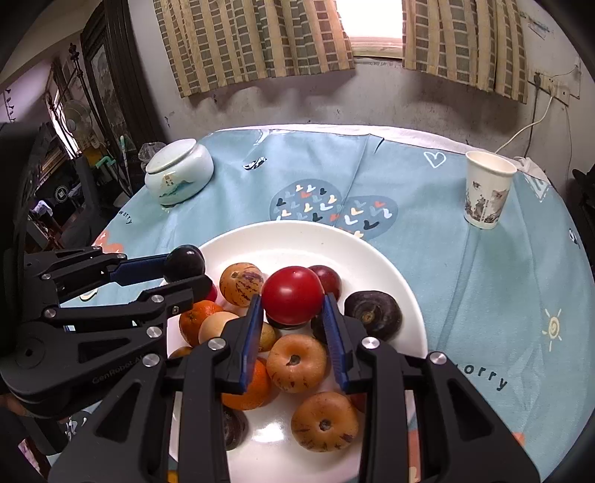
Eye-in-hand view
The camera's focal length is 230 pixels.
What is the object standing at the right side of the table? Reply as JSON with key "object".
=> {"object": "paper cup"}
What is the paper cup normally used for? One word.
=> Drinking
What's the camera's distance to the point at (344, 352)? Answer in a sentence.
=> Seen from the camera, the point at (344, 352) lies at a depth of 71 mm.
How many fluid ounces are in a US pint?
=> 16 fluid ounces
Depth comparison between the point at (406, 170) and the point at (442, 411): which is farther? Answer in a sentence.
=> Of the point at (406, 170) and the point at (442, 411), the one farther from the camera is the point at (406, 170).
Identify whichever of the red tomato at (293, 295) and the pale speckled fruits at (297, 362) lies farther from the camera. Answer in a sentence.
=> Of the red tomato at (293, 295) and the pale speckled fruits at (297, 362), the one farther from the camera is the pale speckled fruits.
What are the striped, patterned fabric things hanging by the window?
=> Curtains
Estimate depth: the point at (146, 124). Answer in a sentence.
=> From where the picture was taken, the point at (146, 124) is about 1105 mm away.
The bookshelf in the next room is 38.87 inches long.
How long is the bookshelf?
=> 38.87 inches
